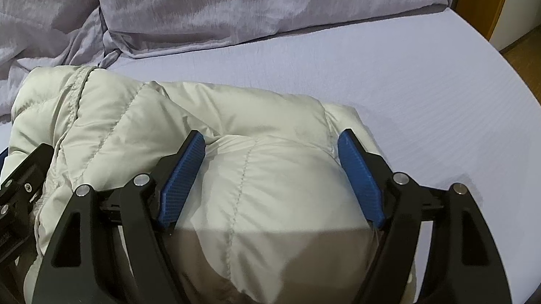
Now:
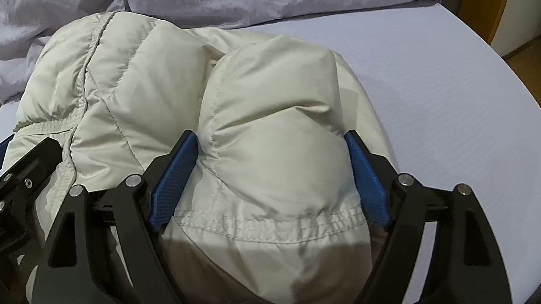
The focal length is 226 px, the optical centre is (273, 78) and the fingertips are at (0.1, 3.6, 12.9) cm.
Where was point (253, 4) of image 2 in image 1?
[242, 18]
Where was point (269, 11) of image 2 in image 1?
[261, 26]
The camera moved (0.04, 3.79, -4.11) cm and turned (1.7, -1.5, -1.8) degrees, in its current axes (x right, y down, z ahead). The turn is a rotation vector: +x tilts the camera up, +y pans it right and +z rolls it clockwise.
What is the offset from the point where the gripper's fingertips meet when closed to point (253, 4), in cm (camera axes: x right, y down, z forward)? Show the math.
In image 1: (242, 18)
Lens distortion: too large to triangulate
Depth by eye: about 28.8 cm
Right of the camera: about -2.6 cm
Down from the camera: about -9.8 cm
From the fingertips = (right, down, depth) - fingertips = (-2.6, -9.8, 28.8) - (0.1, 3.6, 12.9) = (-2.7, -13.4, 15.9) cm
If I closed now, would that point be between the fingertips? no
